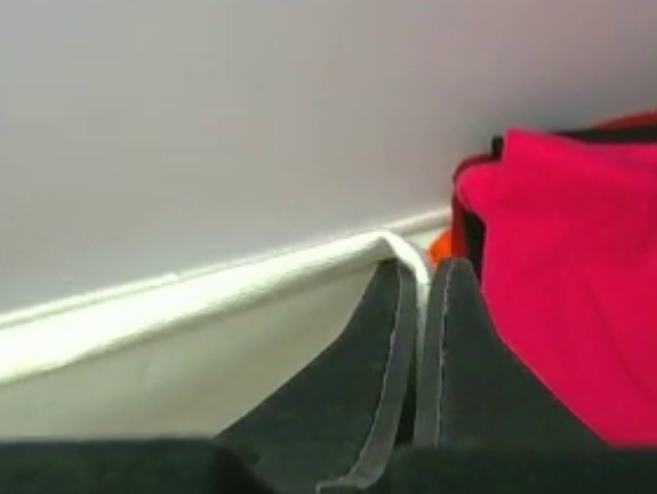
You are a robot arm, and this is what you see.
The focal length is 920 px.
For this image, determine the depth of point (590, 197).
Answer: 20.6 in
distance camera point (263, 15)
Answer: 19.3 in
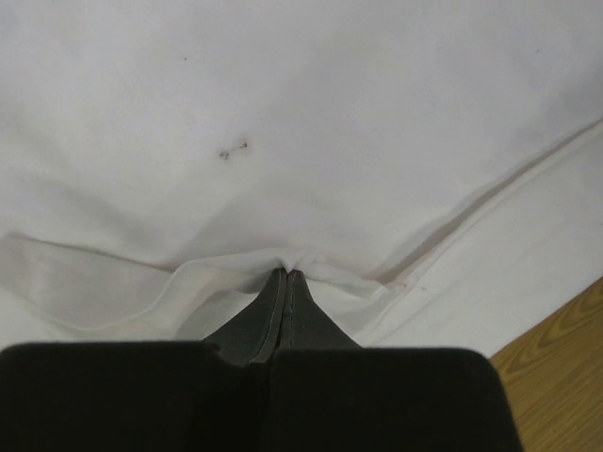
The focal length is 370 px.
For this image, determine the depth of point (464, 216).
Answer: 8.9 in
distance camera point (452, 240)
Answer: 9.0 in
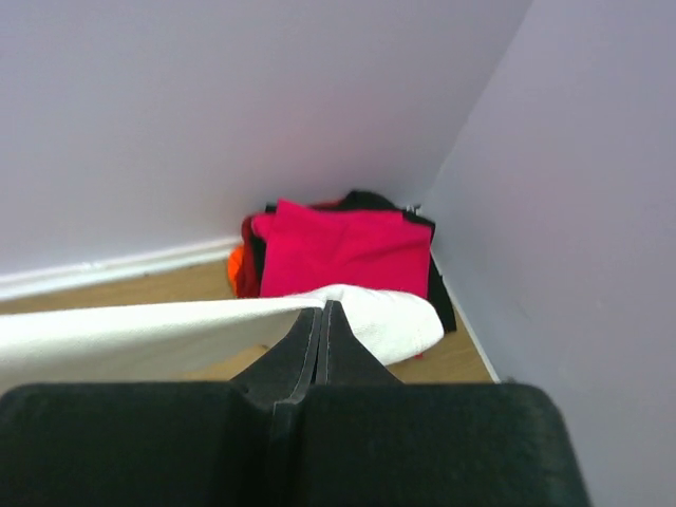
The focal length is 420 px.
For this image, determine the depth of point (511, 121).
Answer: 21.5 in
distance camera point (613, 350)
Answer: 18.9 in
